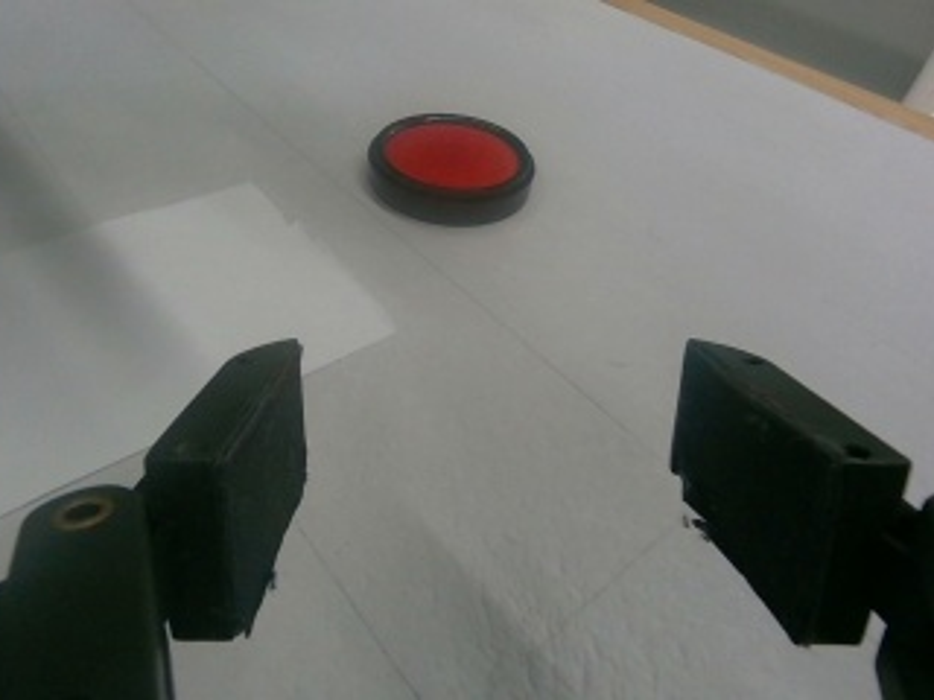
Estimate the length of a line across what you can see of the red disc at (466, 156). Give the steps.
Physical span ≈ 5.5 cm
Opposite edges: (386, 156), (518, 156)
Apparent span = 518 − 386 = 132 px
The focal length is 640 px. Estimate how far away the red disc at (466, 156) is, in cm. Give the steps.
Distance = focal length × physical span / apparent span = 640 × 5.5 / 132 = 26.7 cm
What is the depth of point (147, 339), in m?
0.193
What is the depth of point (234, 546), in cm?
6.8
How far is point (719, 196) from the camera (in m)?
0.278
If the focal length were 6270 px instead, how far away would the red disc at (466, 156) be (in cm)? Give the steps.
Distance = focal length × physical span / apparent span = 6270 × 5.5 / 132 = 261.2 cm
